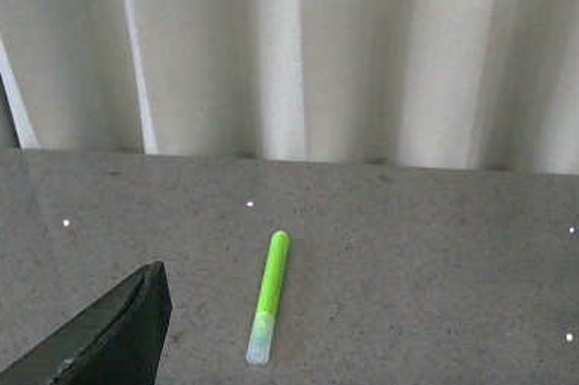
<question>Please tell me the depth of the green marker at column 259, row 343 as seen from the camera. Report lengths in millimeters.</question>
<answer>436 millimeters</answer>
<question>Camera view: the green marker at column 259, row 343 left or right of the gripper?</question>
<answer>Left</answer>
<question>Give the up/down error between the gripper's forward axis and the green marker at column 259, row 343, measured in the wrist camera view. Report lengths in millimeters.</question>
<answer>Down 262 millimeters</answer>
